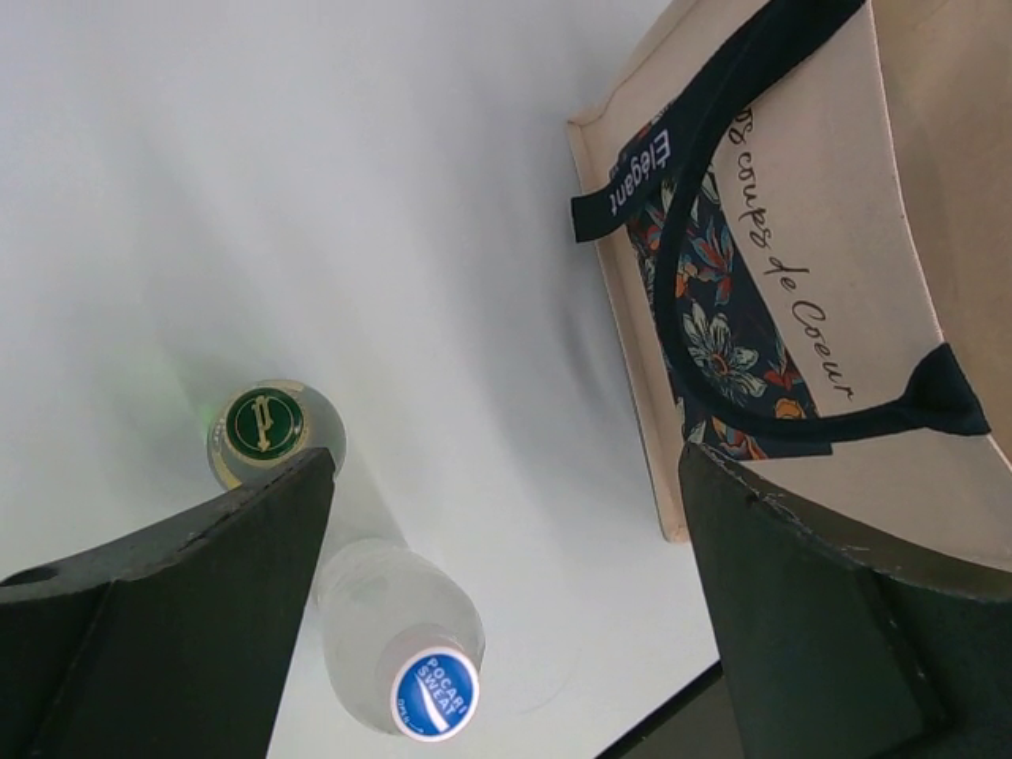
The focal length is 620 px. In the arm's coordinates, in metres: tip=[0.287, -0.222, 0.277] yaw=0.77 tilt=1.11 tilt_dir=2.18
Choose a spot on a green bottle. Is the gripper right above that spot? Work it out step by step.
Green bottle: pixel (279, 418)
Going straight down, the gripper lands at: (381, 493)
Gap right in the image ≈ -0.055 m
Gap up in the image ≈ 0.019 m
Image right, in the arm's axes = (cos(yaw), sin(yaw)) = (cos(0.77), sin(0.77)) = (0.718, 0.696)
Image up, in the arm's axes = (-sin(yaw), cos(yaw)) = (-0.696, 0.718)
Move = gap right · image right + gap up · image up = -0.055 · (0.718, 0.696) + 0.019 · (-0.696, 0.718) = (-0.053, -0.025) m
New position = tip + move = (0.287, -0.222) + (-0.053, -0.025) = (0.234, -0.247) m
Distance to move = √((-0.053)² + (-0.025)²) = 0.059 m
Lined up (within 0.02 m)? 0.059 ≥ 0.02, so no
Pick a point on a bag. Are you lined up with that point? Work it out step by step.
Bag: pixel (796, 162)
Going straight down, the gripper lands at: (381, 493)
Gap right in the image ≈ 0.156 m
Gap up in the image ≈ 0.142 m
Image right, in the arm's axes = (cos(yaw), sin(yaw)) = (cos(0.77), sin(0.77)) = (0.718, 0.696)
Image up, in the arm's axes = (-sin(yaw), cos(yaw)) = (-0.696, 0.718)
Move = gap right · image right + gap up · image up = 0.156 · (0.718, 0.696) + 0.142 · (-0.696, 0.718) = (0.013, 0.211) m
New position = tip + move = (0.287, -0.222) + (0.013, 0.211) = (0.300, -0.011) m
Distance to move = √(0.013² + 0.211²) = 0.211 m
Lined up (within 0.02 m)? 0.211 ≥ 0.02, so no
